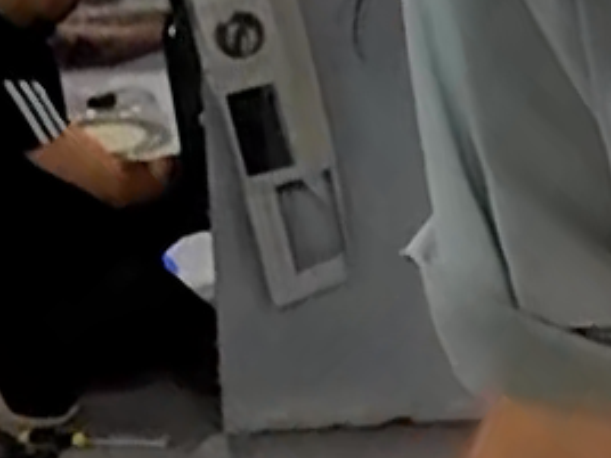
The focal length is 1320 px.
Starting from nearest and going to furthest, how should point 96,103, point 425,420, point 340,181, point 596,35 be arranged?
point 596,35
point 340,181
point 425,420
point 96,103

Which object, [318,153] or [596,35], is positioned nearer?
[596,35]

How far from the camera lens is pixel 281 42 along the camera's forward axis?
5.598 feet

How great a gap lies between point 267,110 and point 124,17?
697 mm

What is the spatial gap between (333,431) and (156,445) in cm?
29.9

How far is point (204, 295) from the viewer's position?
2374 millimetres

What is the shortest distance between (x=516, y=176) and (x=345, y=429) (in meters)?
1.836

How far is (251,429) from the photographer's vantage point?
203.8 cm

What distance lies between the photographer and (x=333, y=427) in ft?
6.866

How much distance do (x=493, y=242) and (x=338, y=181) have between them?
155.6 centimetres

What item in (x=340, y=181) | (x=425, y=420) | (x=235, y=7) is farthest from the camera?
(x=425, y=420)

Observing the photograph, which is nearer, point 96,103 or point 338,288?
point 338,288

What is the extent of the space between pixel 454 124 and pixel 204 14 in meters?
1.428

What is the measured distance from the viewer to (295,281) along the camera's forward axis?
1.899 metres

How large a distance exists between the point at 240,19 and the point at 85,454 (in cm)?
78.0

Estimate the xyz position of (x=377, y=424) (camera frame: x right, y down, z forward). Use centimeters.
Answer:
(11.6, 31.5, 211.1)

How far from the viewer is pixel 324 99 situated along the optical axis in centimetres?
176.4

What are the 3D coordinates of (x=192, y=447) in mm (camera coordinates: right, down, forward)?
(-185, 360, 2166)

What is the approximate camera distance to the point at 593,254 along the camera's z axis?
279 mm

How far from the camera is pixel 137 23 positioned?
2.461 meters

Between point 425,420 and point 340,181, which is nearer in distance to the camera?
point 340,181

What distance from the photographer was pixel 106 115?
2.770 metres

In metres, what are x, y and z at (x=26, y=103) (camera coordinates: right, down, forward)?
(-0.367, -0.164, 1.758)
